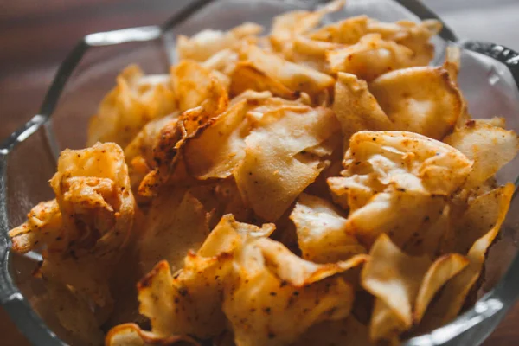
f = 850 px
what is distance of the golden brown chip at (x=470, y=272) to the camera
(a) 21.8 cm
(b) 33.8 cm
(c) 14.0 cm
(d) 52.5 cm
Answer: a
